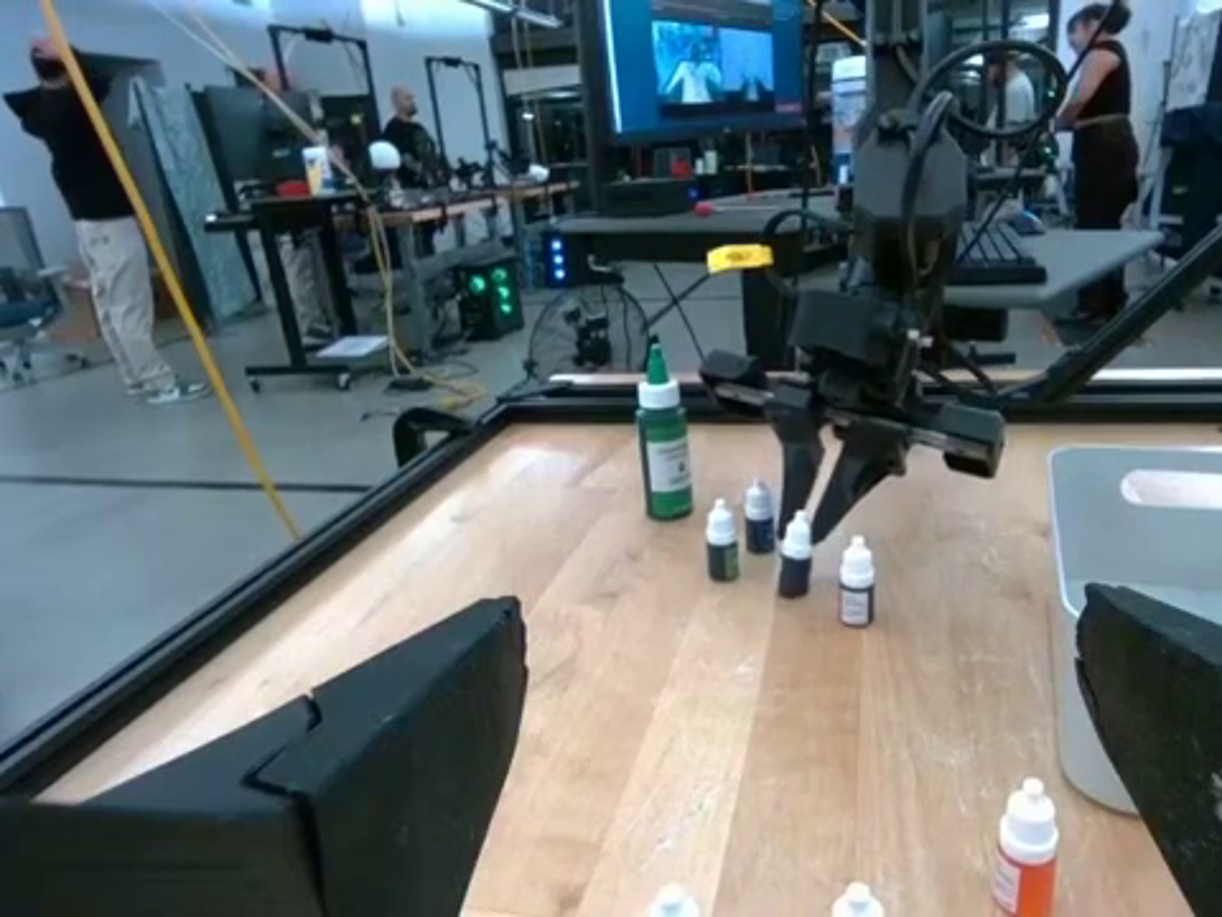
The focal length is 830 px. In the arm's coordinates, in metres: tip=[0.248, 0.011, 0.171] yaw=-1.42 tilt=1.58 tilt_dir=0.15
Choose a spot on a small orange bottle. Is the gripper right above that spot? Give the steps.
Small orange bottle: pixel (1027, 841)
Going straight down, the gripper lands: below the image
Error right in the image ≈ 0.080 m
Error up in the image ≈ 0.110 m
Image right, in the arm's axes = (cos(yaw), sin(yaw)) = (cos(-1.42), sin(-1.42)) = (0.150, -0.989)
Image up, in the arm's axes = (-sin(yaw), cos(yaw)) = (0.989, 0.150)
Move = error right · image right + error up · image up = 0.080 · (0.150, -0.989) + 0.110 · (0.989, 0.150) = (0.121, -0.063) m
Target = tip + move = (0.248, 0.011) + (0.121, -0.063) = (0.369, -0.052) m
Distance to move = √(0.121² + (-0.063)²) = 0.136 m
Lined up (within 0.02 m)? 0.136 ≥ 0.02, so no
